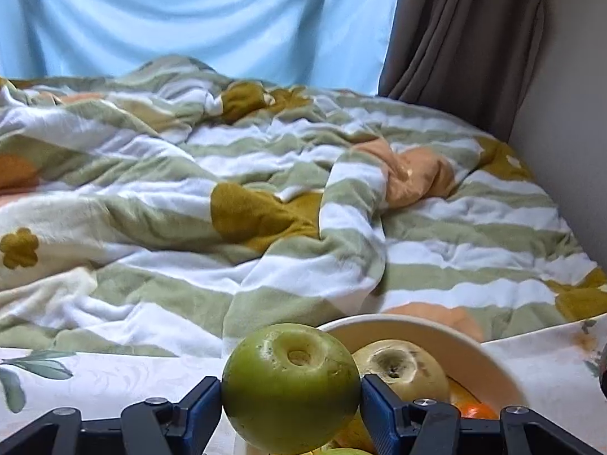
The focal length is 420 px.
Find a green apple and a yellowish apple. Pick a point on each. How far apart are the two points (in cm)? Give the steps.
Green apple: pixel (291, 388), depth ≈ 12.5 cm
Yellowish apple: pixel (401, 361), depth ≈ 21.1 cm
Offset across the image ≈ 5.7 cm
Depth offset = 21.1 - 12.5 = 8.6 cm
Distance = √(offset across the image² + depth offset²) = √(5.7² + 8.6²) = 10.3 cm
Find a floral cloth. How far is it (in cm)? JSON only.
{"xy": [66, 398], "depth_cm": 22.8}
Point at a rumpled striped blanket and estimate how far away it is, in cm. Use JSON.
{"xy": [179, 206], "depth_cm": 57.4}
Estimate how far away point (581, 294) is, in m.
0.530
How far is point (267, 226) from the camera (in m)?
0.585
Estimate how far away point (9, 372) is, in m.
0.232
